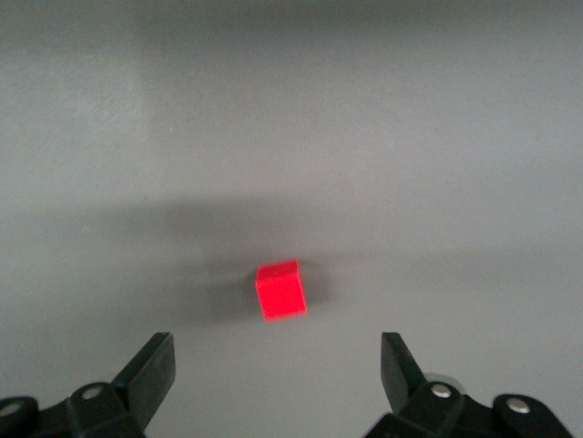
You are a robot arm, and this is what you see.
> Is the separation between the red cube and the camera under 40 cm? Write 1 for yes and 0 for no. Not visible? Then just say "unknown".
1
